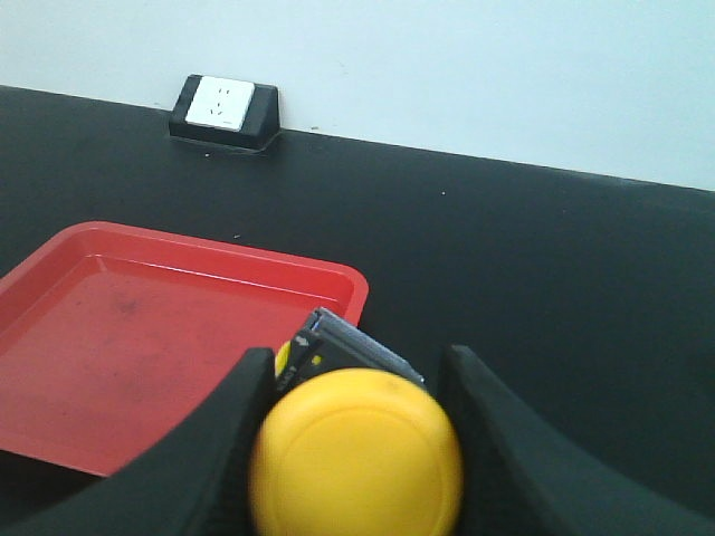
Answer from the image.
farther from camera (the point at x=345, y=352 vs the point at x=404, y=79): The point at x=404, y=79.
the point at x=658, y=275 distance from viewpoint: 62.0cm.
range offset the point at x=415, y=173 behind the point at x=171, y=225: 13.5cm.
